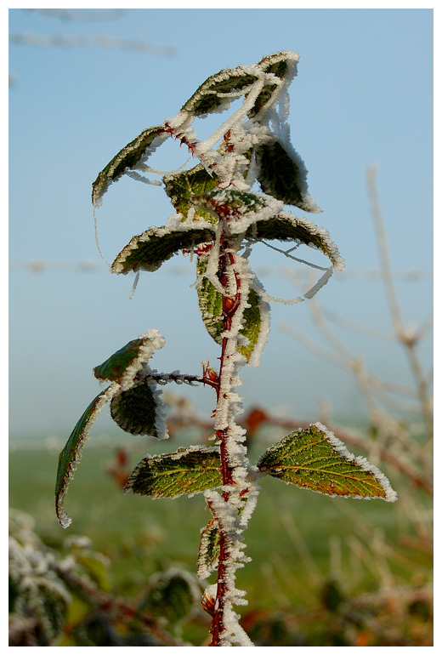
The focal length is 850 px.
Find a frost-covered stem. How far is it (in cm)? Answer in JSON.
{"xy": [230, 454], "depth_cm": 36.8}
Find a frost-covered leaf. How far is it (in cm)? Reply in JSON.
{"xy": [325, 465], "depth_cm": 37.8}
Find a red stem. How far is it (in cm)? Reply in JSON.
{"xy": [223, 435], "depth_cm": 36.7}
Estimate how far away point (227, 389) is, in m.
0.36
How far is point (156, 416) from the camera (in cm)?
39.5
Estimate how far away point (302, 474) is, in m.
0.38
